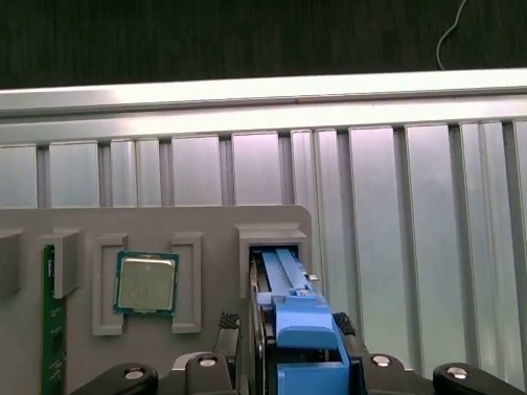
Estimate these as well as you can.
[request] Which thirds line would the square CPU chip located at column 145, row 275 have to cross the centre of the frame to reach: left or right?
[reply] right
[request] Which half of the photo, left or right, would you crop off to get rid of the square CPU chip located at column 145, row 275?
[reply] left
